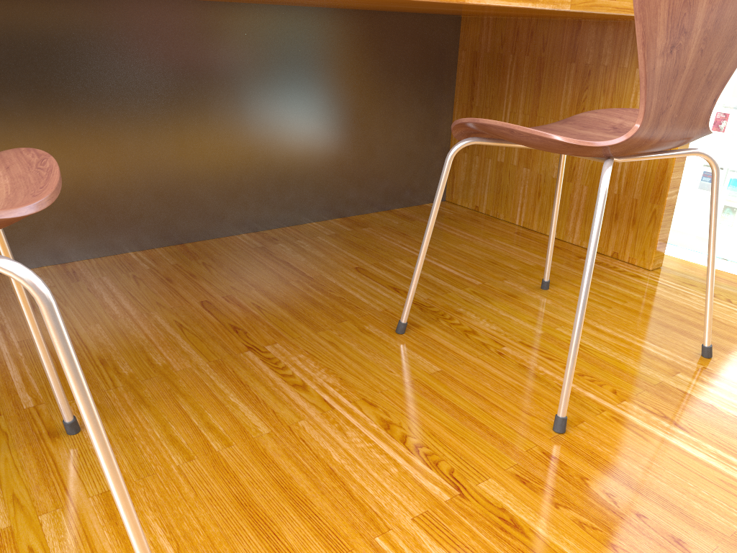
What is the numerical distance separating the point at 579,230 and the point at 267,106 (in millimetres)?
866

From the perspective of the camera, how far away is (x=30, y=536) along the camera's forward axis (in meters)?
0.68

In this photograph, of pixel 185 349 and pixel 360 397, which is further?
pixel 185 349

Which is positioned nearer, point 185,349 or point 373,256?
point 185,349

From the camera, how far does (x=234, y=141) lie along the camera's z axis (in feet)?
5.15

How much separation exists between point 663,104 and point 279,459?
27.1 inches

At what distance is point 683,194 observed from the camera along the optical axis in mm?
1563

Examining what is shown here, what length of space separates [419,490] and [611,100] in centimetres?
114

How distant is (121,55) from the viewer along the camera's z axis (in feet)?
4.45

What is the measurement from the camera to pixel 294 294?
1314 mm

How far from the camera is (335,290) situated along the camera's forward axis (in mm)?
1344

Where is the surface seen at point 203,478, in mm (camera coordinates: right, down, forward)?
(-202, 247, 781)

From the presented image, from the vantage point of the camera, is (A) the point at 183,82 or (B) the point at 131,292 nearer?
(B) the point at 131,292

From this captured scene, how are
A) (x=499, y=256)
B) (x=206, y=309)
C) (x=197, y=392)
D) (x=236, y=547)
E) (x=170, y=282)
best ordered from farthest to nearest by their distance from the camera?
1. (x=499, y=256)
2. (x=170, y=282)
3. (x=206, y=309)
4. (x=197, y=392)
5. (x=236, y=547)

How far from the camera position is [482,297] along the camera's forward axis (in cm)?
134

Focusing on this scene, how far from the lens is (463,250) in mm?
1621

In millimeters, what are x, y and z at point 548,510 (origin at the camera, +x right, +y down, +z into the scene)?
(213, 276, 753)

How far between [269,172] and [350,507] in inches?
42.7

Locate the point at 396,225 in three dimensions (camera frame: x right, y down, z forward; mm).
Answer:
(80, -143, 1794)

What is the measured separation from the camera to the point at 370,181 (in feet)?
6.11

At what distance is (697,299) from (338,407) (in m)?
0.89

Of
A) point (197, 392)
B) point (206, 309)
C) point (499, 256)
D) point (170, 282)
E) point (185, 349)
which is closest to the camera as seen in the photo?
point (197, 392)

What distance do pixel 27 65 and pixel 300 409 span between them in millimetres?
901
